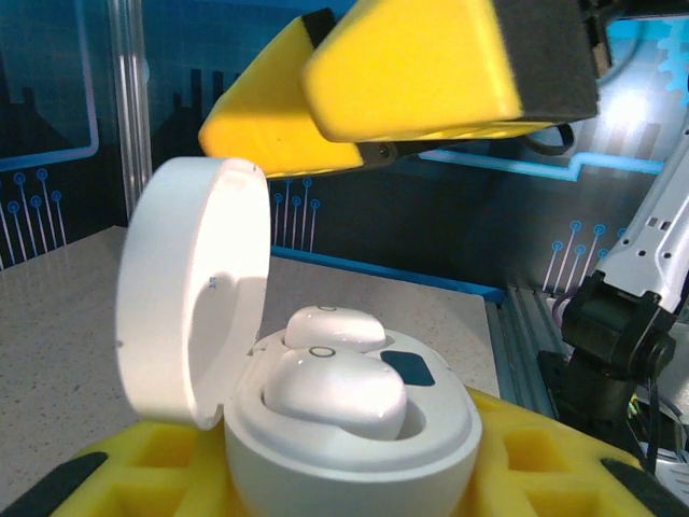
1. Which is nearer in depth, pixel [395, 79] or the open round white charging case located at [361, 458]?
The open round white charging case located at [361, 458].
2. depth of the glossy white plastic earbuds located at [336, 391]
Approx. 56mm.
3. From where the camera stands, is pixel [451, 336] or pixel [421, 144] closer?
Pixel [421, 144].
4. Distance of pixel [601, 87] from the lens?
Approx. 611mm.
5. For this image, determine the depth of pixel [53, 234].
Approx. 683mm.
6. In terms of depth, which comes first from the camera: pixel [565, 231] or pixel [266, 169]?
Pixel [266, 169].
7. How far is the open round white charging case located at [361, 458] to pixel [266, 169]?
Approx. 110mm.
